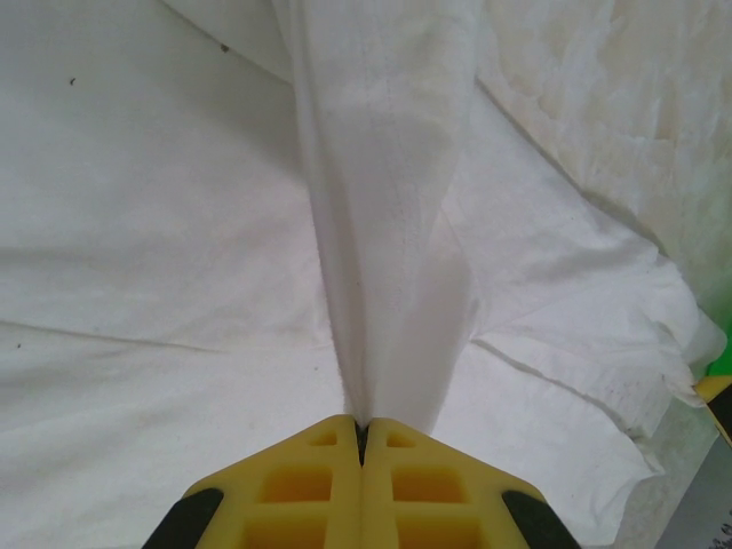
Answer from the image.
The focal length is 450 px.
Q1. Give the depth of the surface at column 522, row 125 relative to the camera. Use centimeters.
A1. 22.4 cm from the camera.

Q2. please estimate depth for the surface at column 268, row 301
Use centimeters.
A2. Maybe 17.9 cm.

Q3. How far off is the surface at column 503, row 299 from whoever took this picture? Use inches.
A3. The camera is 9.8 in from the surface at column 503, row 299.

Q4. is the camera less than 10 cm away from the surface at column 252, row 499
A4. yes

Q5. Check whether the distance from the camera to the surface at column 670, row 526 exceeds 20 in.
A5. yes

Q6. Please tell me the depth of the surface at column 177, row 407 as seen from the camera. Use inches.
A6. Estimated at 6.8 in.

